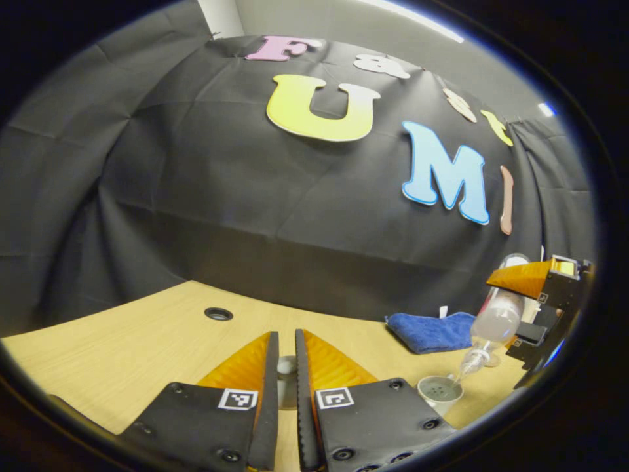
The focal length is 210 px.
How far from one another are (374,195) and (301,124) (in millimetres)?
299

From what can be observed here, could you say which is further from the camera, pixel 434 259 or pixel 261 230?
pixel 434 259

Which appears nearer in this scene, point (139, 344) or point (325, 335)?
point (139, 344)

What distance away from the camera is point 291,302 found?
52.8 centimetres

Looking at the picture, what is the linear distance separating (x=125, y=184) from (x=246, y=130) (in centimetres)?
41.5

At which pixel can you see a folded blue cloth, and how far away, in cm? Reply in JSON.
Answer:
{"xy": [430, 331], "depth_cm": 40.5}

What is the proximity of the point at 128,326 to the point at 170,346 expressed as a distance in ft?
0.267

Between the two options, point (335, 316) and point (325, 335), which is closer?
point (325, 335)

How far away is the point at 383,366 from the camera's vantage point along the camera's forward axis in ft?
0.947

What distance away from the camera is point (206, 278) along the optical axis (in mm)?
507

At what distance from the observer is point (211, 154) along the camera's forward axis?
47.4 cm

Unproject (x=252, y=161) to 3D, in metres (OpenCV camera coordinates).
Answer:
(-0.154, -0.221, 0.493)

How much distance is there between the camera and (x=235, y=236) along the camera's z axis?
0.489m

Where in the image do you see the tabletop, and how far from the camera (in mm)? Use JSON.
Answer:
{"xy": [126, 354], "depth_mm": 132}

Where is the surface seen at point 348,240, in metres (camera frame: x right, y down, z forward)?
(0.085, 0.014, 0.521)

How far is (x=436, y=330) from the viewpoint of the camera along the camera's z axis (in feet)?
1.355

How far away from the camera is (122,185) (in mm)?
412

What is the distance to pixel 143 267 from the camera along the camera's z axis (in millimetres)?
441

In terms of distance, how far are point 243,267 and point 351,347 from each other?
34.1 cm

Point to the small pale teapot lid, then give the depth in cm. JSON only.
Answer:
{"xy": [287, 379], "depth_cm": 8.5}
